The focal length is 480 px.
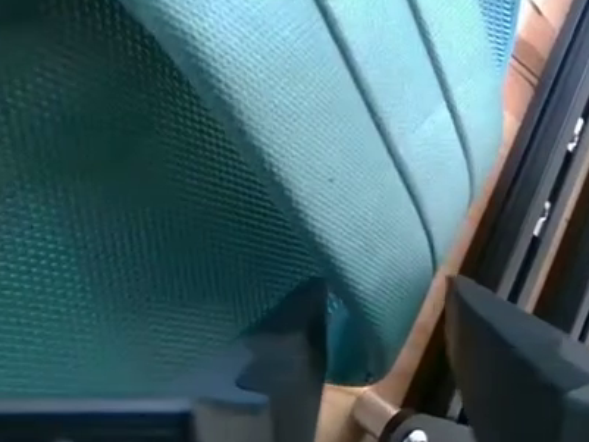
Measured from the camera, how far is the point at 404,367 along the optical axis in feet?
0.53

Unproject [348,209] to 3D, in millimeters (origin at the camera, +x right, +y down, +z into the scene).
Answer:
(9, -2, 80)

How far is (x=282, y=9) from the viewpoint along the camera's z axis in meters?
0.07

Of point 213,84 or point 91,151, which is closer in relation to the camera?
point 213,84

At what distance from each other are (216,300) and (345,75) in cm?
6.9

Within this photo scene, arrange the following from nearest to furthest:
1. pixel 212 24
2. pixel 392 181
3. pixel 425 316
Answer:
pixel 212 24, pixel 392 181, pixel 425 316

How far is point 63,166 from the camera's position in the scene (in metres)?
0.10

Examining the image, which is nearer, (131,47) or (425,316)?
(131,47)

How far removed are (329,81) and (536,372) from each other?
52mm

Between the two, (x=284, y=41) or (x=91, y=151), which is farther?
(x=91, y=151)

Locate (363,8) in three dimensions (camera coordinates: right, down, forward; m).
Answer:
(0.011, -0.035, 0.076)

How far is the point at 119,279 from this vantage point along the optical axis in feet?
0.37

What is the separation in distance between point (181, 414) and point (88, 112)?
0.08 meters

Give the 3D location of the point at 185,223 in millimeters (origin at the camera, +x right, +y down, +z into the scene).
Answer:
(-25, 1, 115)

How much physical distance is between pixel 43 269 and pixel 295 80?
70 millimetres

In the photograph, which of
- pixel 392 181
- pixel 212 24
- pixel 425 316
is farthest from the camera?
pixel 425 316

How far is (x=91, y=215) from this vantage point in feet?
0.35

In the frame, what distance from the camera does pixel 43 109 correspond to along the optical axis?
9.8cm

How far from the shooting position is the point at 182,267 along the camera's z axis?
118 mm

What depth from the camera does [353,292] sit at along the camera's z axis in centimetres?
8.3

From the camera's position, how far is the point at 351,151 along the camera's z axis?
7.9 cm

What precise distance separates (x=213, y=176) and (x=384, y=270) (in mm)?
47

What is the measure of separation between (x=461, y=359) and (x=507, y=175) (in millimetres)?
103
